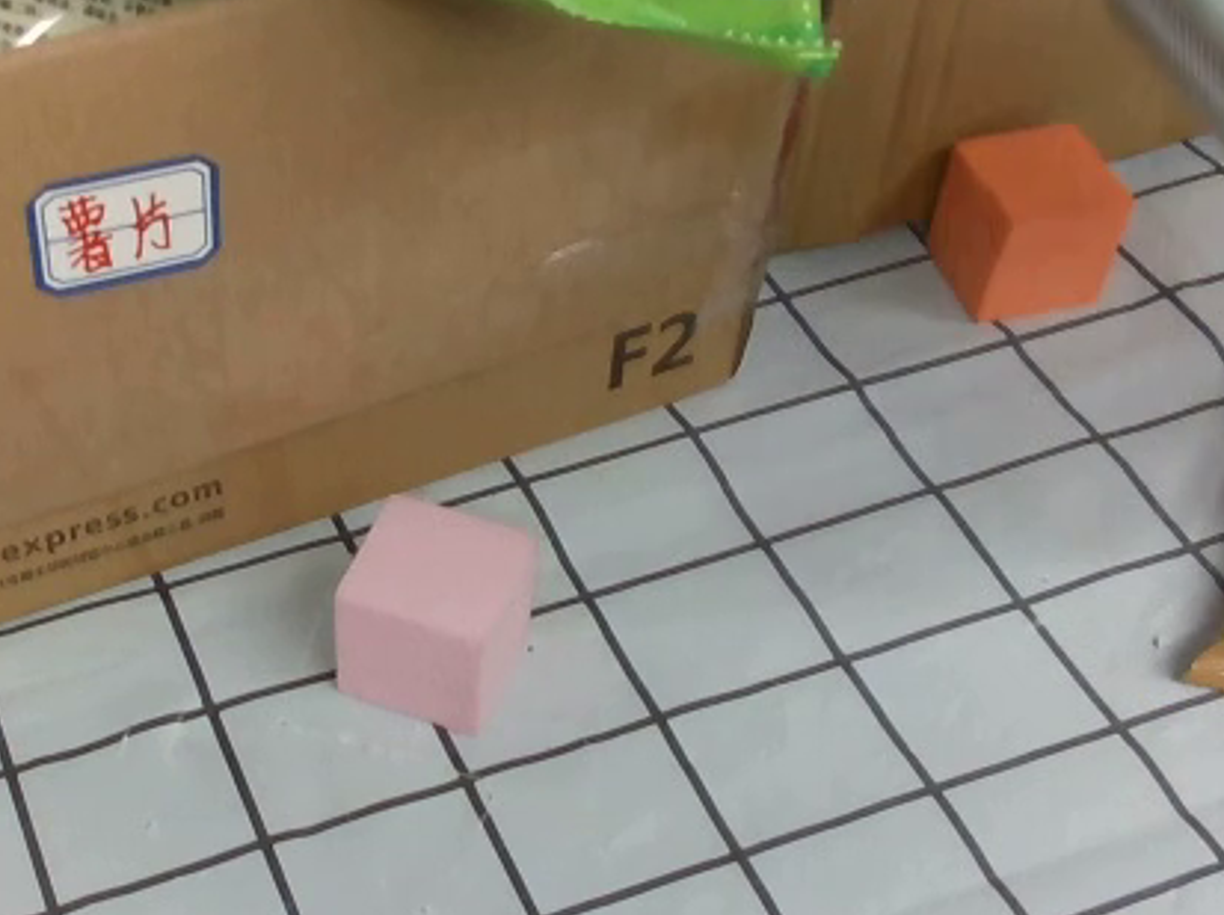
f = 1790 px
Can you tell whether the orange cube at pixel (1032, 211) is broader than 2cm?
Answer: yes
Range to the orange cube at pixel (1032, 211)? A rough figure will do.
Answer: ~48cm
